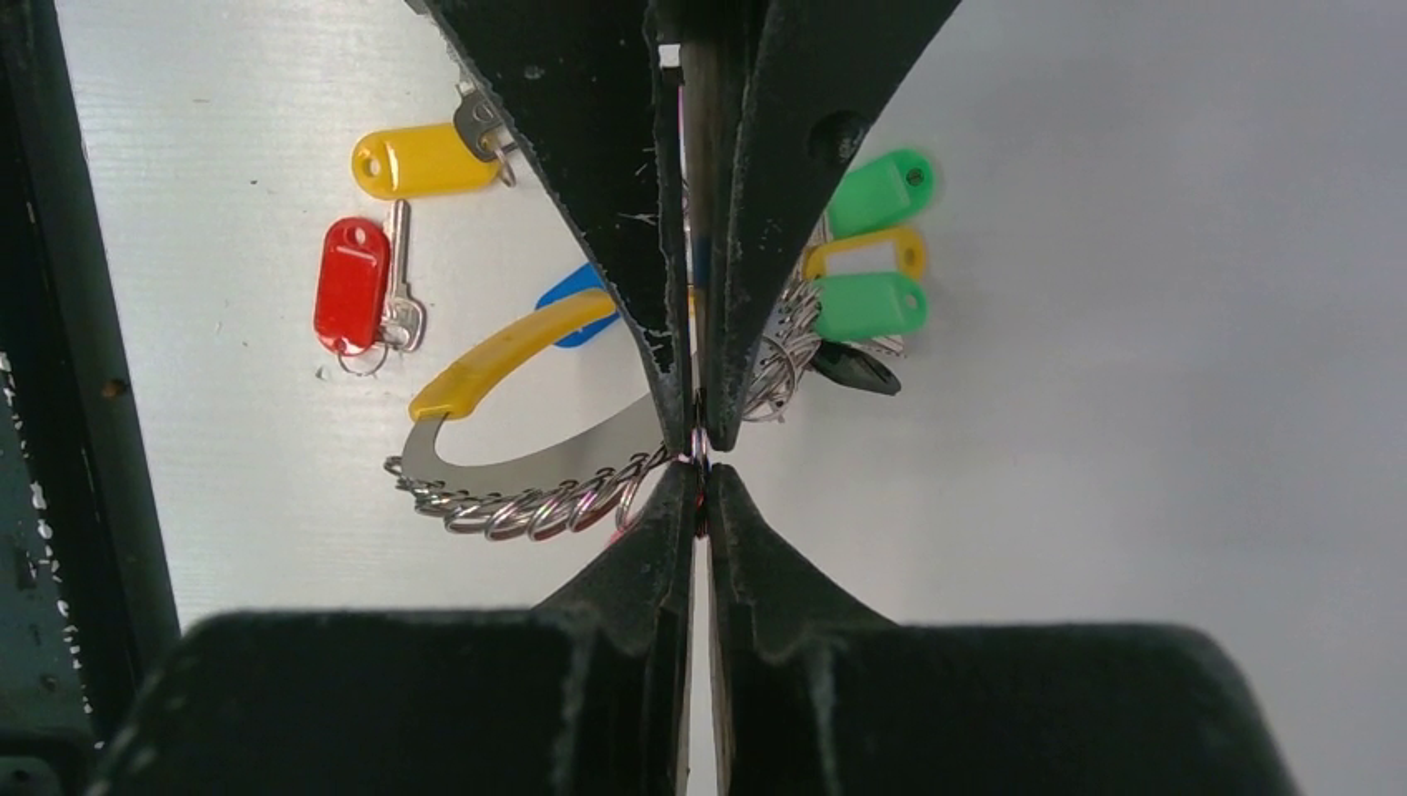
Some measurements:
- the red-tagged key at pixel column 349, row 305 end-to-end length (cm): 5
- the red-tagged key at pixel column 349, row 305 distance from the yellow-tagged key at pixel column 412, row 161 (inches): 2
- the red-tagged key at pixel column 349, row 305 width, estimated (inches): 1
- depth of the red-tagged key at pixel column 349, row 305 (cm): 25
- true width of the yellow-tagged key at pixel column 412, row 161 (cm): 2
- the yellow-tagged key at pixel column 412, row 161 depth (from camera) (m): 0.23
